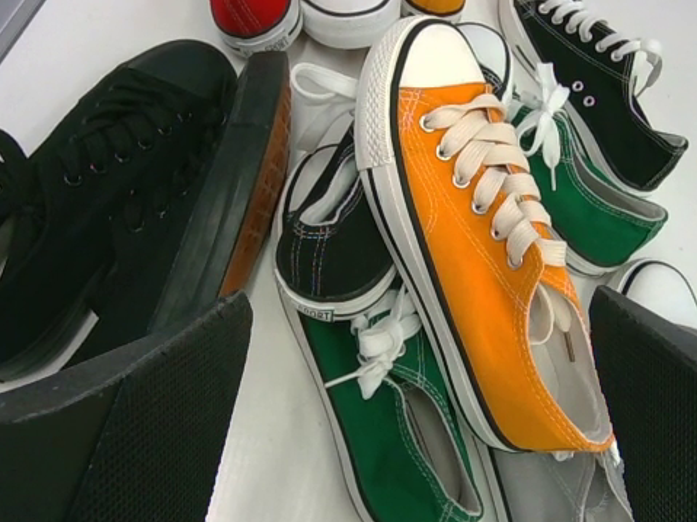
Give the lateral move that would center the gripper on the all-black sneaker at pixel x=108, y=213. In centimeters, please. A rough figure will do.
Probably 17 centimeters to the left.
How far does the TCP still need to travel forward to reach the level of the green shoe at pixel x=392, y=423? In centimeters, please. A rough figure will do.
Estimated 4 centimeters.
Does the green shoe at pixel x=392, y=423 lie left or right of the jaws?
Hmm, left.
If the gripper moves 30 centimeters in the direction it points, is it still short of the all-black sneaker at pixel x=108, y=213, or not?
No
